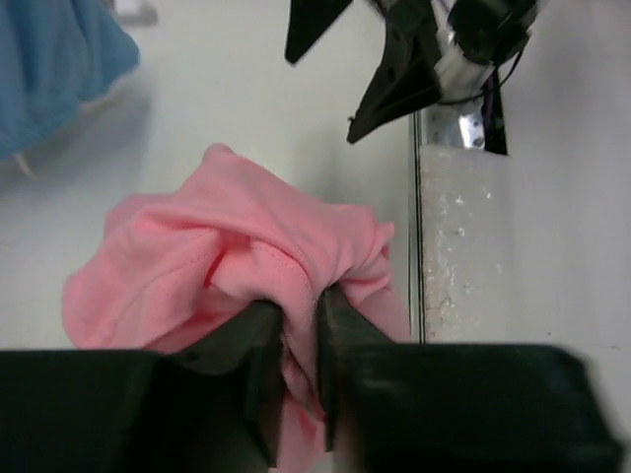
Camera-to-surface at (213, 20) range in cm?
52.3

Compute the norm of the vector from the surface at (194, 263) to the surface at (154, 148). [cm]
37.6

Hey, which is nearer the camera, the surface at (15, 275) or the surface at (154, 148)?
surface at (15, 275)

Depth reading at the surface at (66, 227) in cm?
41.0

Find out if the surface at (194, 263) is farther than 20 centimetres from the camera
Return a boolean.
false

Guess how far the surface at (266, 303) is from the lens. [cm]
11.3

